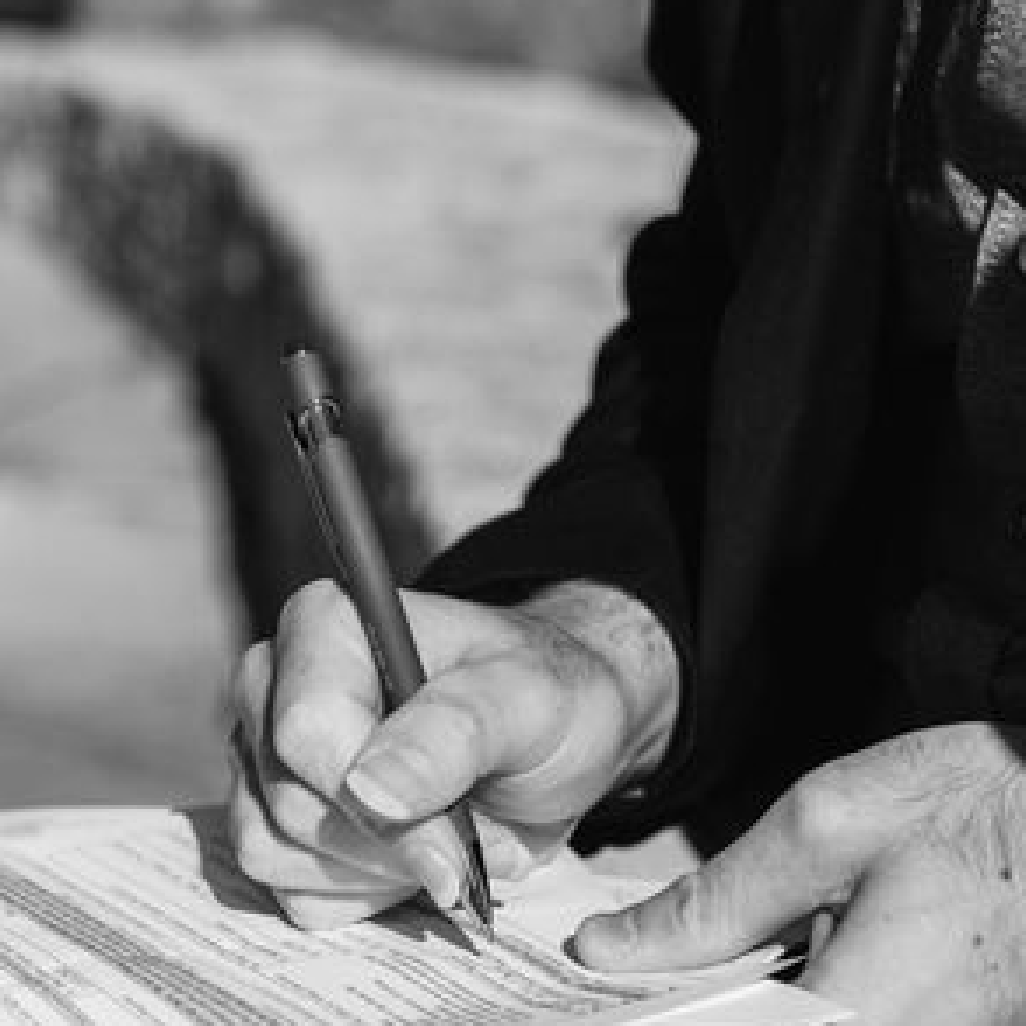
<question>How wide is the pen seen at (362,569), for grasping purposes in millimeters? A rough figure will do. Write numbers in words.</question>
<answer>Twelve millimetres</answer>
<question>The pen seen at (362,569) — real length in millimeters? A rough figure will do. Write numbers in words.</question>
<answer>One hundred thirty-eight millimetres</answer>
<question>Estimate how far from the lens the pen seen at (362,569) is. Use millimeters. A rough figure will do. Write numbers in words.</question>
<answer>Nine hundred forty-five millimetres</answer>
